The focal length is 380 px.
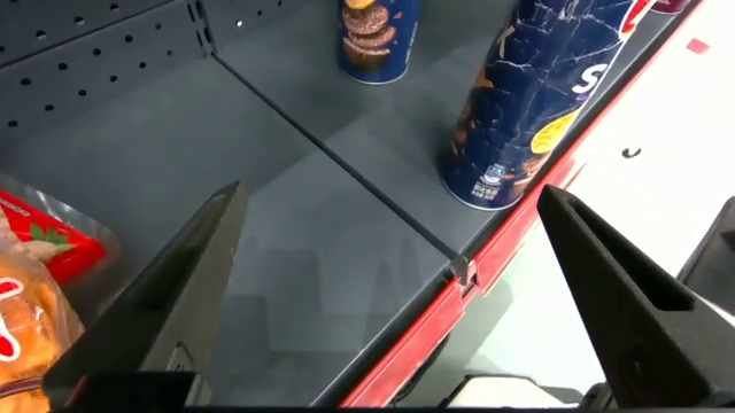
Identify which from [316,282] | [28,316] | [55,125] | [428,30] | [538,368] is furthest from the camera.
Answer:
[538,368]

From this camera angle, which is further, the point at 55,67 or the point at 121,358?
the point at 55,67

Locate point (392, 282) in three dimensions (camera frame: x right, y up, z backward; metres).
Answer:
(0.016, -0.043, -0.250)

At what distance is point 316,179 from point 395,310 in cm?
11.4

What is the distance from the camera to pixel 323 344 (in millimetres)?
226

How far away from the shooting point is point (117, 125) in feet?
0.976

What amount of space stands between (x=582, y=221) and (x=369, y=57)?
259 mm

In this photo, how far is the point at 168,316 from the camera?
0.247ft

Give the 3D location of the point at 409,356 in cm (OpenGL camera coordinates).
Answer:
(2.7, -8.9, -24.4)

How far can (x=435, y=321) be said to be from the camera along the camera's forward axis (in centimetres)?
25.3

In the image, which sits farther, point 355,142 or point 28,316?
point 355,142

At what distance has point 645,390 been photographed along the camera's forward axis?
3.18 inches

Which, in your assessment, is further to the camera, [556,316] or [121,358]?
[556,316]

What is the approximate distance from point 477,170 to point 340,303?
12.7cm

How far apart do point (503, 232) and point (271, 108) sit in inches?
8.42

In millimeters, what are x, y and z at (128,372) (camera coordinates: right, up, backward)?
(-41, -26, -65)

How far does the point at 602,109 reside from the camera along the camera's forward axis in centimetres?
36.1

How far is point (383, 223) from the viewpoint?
0.274 m

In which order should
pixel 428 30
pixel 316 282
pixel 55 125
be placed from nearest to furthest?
1. pixel 316 282
2. pixel 55 125
3. pixel 428 30

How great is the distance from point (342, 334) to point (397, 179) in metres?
0.125

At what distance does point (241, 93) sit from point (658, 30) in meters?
0.477

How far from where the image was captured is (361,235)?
267 mm

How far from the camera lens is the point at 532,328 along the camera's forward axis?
3.547 ft
